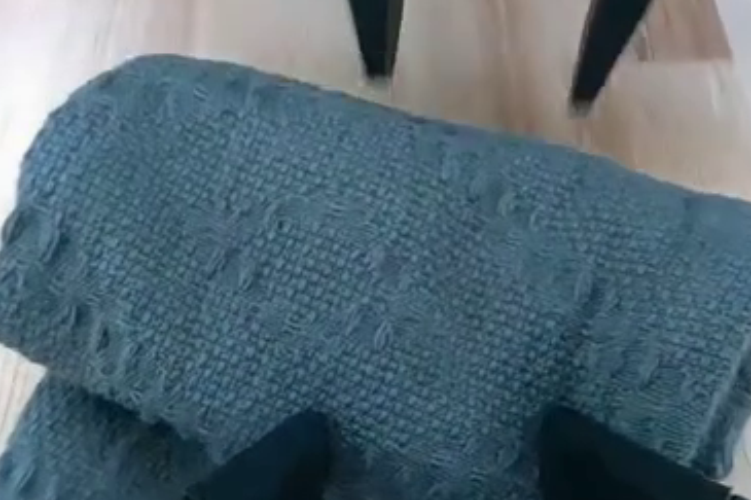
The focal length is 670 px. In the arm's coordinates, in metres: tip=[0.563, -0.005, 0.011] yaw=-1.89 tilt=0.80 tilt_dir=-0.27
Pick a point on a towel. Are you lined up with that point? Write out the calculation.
Towel: pixel (396, 305)
Where the gripper would land if it went straight down: (441, 447)
Gap right in the picture: about -0.007 m
Gap up in the picture: about 0.022 m
Picture right, in the arm's axes = (cos(yaw), sin(yaw)) = (cos(-1.89), sin(-1.89)) = (-0.314, -0.949)
Picture up, in the arm's axes = (-sin(yaw), cos(yaw)) = (0.949, -0.314)
Move = gap right * picture right + gap up * picture up = -0.007 * (-0.314, -0.949) + 0.022 * (0.949, -0.314) = (0.023, 0.000) m
New position = tip + move = (0.563, -0.005) + (0.023, 0.000) = (0.586, -0.005) m
Distance to move = sqrt(0.023^2 + 0.000^2) = 0.023 m
Lined up (within 0.02 m)? 0.023 >= 0.02, so no
